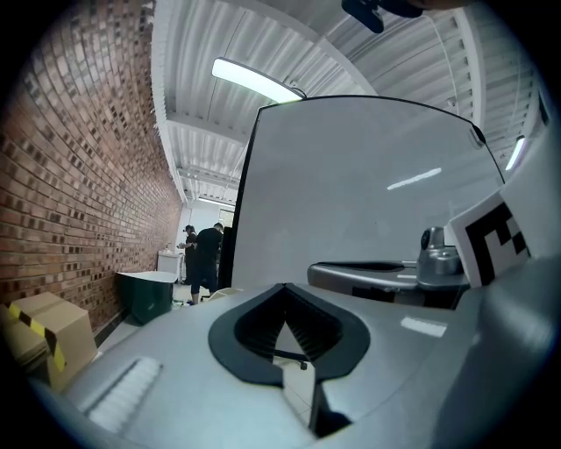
how much behind point [248, 168] is point [184, 199]

Looks like 332.1 centimeters.

In this image, is point [228, 288] over 48 centimeters away from the camera?

no

How much more distant than point [322, 154] is point [186, 289]?

214.3 centimeters.

What depth does the camera see point [385, 138] at?

About 31.3 centimeters from the camera.

Length of the straight line joining point [228, 288] and point [248, 168]?

My estimate is 37.2 centimeters.

Find the depth of point [280, 274].

Roughly 30.4 centimeters from the viewpoint.

